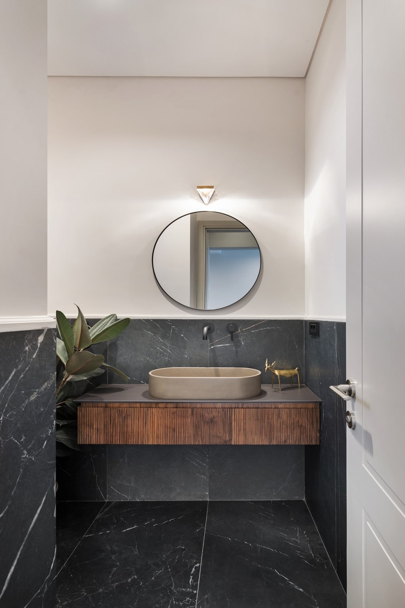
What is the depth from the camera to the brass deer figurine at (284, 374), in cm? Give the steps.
Opposite edges: (264, 371), (299, 371)
Actual size across the view ≈ 21.3 cm
Size in pixels = 299 - 264 = 35 px
Focal length ≈ 380 px
Distance from the camera = focal length * actual size / size in pixels = 380 * 21.3 / 35 = 231.3 cm
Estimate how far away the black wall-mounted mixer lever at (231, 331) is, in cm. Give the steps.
Opposite edges: (227, 325), (233, 340)
Actual size across the view ≈ 11.1 cm
Size in pixels = sqrt((233 - 227)^2 + (340 - 325)^2) = 16 px
Distance from the camera = focal length * actual size / size in pixels = 380 * 11.1 / 16 = 263.6 cm
